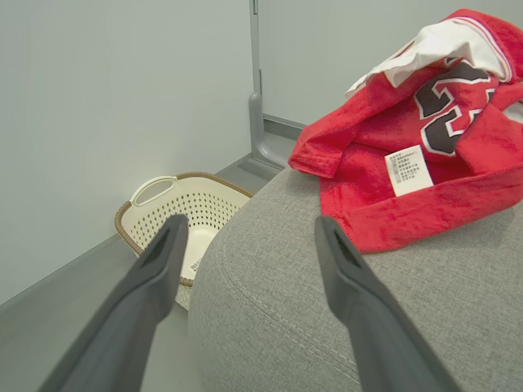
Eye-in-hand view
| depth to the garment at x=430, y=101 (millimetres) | 244 |
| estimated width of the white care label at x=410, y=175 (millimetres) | 26 |
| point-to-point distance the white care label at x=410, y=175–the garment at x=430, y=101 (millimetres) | 68 |
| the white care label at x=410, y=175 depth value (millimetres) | 226 |
